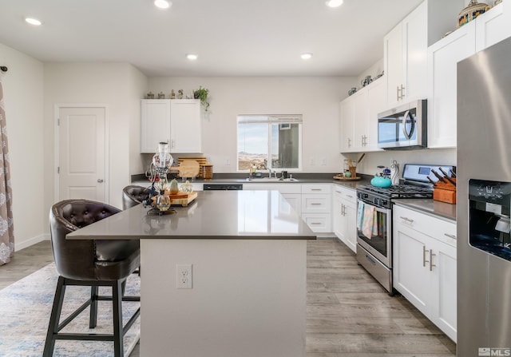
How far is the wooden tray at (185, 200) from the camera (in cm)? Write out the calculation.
Edge pixels: (170, 202), (196, 197)
True size ~ 20.6 cm
Size in pixels = sqrt((196 - 170)**2 + (202 - 197)**2) = 26 px
Focal length ~ 280 px
Distance = focal length * true size / size in pixels = 280 * 20.6 / 26 = 221.8 cm
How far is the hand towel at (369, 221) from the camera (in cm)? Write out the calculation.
Edge pixels: (369, 204), (369, 238)
True size ~ 35.1 cm
Size in pixels = 238 - 204 = 34 px
Distance = focal length * true size / size in pixels = 280 * 35.1 / 34 = 289.1 cm
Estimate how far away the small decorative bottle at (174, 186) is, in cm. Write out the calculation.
Edge pixels: (174, 178), (174, 194)
True size ~ 12.8 cm
Size in pixels = 194 - 178 = 16 px
Distance = focal length * true size / size in pixels = 280 * 12.8 / 16 = 224.0 cm
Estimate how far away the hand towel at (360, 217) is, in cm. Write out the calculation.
Edge pixels: (361, 200), (359, 231)
True size ~ 34.3 cm
Size in pixels = sqrt((361 - 359)**2 + (231 - 200)**2) = 31 px
Distance = focal length * true size / size in pixels = 280 * 34.3 / 31 = 309.8 cm
